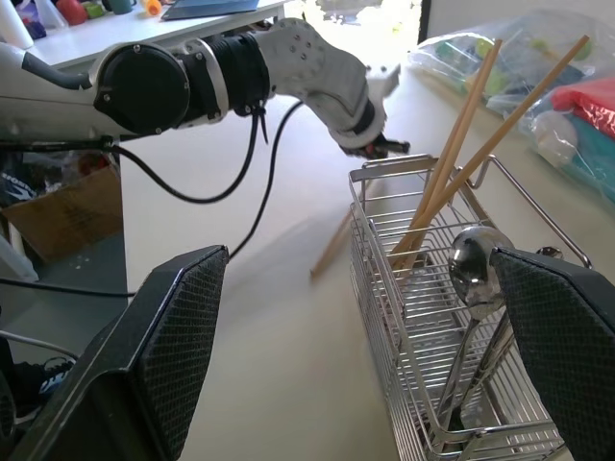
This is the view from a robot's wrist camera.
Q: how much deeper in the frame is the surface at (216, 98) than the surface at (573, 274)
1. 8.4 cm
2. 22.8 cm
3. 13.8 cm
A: 2
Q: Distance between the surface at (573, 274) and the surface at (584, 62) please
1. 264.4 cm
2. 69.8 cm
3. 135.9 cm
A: 2
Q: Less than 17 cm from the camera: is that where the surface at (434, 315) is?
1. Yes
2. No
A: 2
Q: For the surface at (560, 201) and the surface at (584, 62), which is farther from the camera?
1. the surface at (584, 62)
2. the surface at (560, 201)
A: 1
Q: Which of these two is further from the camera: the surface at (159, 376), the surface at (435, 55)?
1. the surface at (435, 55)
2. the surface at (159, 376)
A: 1
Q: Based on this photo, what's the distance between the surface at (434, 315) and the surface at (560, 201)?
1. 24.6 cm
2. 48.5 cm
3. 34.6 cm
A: 1
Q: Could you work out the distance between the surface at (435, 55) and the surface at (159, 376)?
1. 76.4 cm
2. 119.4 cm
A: 1
